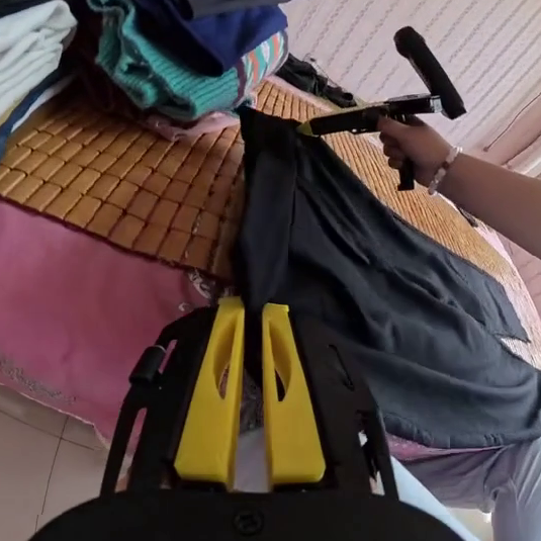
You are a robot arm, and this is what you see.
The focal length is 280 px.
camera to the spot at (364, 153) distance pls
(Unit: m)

That's 0.89 metres.

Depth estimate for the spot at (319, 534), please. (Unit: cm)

It's 4 centimetres away.

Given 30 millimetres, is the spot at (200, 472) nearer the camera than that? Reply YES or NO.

NO

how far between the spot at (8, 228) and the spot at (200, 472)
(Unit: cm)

Just about 30 centimetres.

